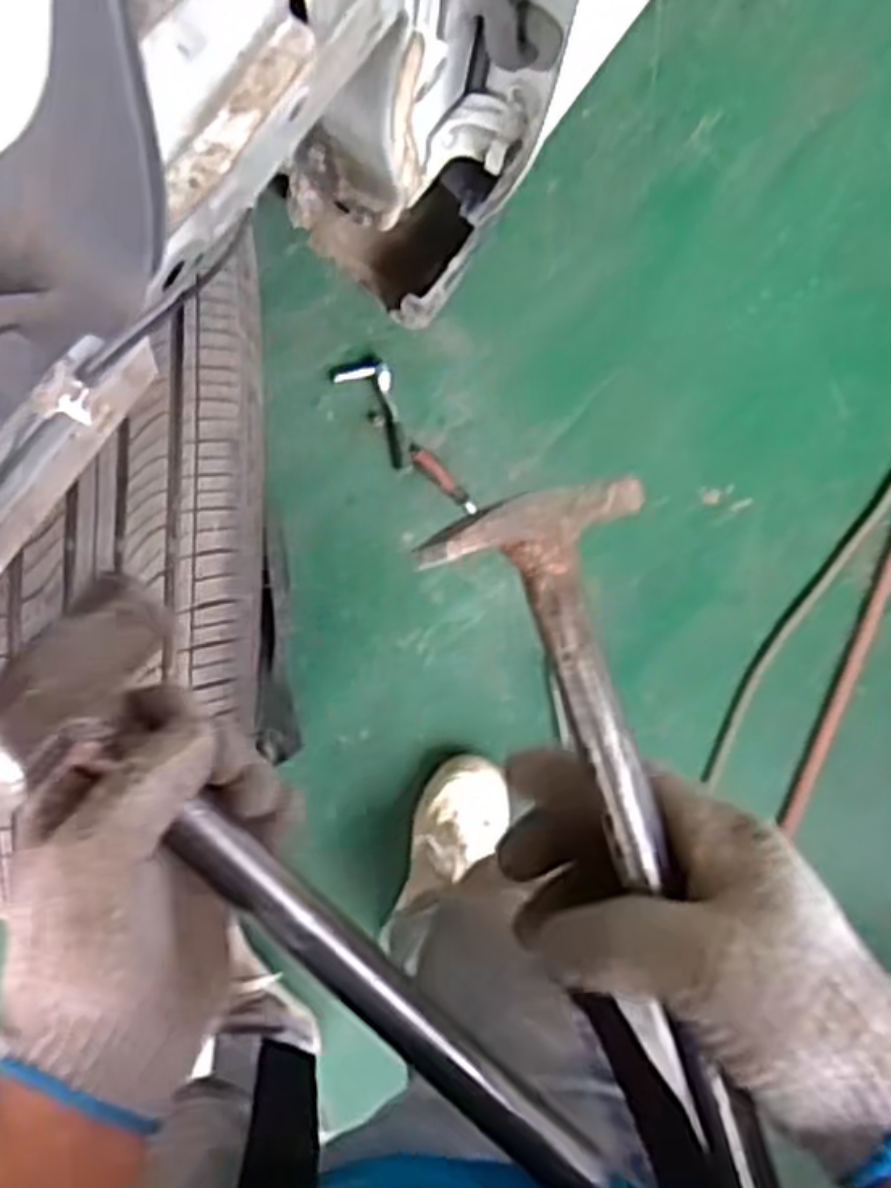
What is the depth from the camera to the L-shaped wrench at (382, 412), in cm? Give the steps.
Opposite edges: (333, 367), (406, 468)
True span across the line of sight ≈ 15.6 cm
Span in the image = √((406 - 333)² + (468 - 367)²) = 125 px
Focal length ≈ 1110 px
Depth = focal length · true span / span in the image = 1110 · 15.6 / 125 = 138.5 cm
